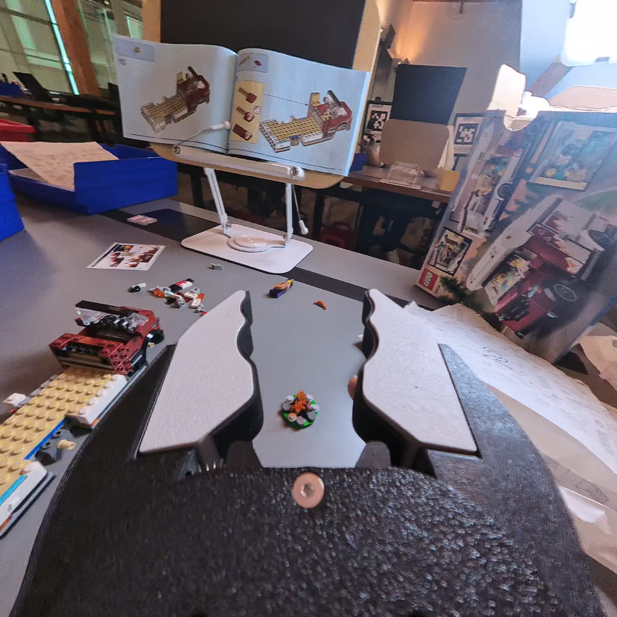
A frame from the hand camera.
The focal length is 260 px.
> Find the difference in distance from the camera, the spot at (30, 27) versus the spot at (561, 111).
167.9 in
> Find the difference in distance from the camera, the spot at (17, 506) versus the spot at (149, 599).
4.5 in
> Find the difference in distance from the camera, the spot at (55, 30) versus the spot at (48, 505).
177.7 in
> Give me the depth of the spot at (111, 398).
8.4 in
> Length of the straight line joining the spot at (17, 506) and the spot at (30, 27)?
322.0 in
> Estimate the distance that separates the spot at (149, 599) and the spot at (55, 30).
324.2 in
